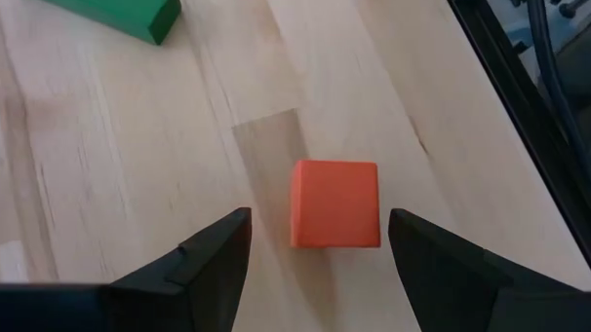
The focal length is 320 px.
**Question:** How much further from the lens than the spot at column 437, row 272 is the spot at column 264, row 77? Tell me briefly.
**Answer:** 2.9 in.

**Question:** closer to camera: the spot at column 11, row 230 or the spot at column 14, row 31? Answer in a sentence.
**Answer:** The spot at column 11, row 230 is nearer the lens.

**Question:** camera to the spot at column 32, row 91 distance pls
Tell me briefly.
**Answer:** 5.6 in, roughly.

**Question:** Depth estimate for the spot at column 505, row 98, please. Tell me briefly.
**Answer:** 6.2 in or so.

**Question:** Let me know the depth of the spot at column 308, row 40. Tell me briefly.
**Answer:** Close to 6.3 in.

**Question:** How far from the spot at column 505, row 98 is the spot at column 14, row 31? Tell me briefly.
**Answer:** approx 9.5 in

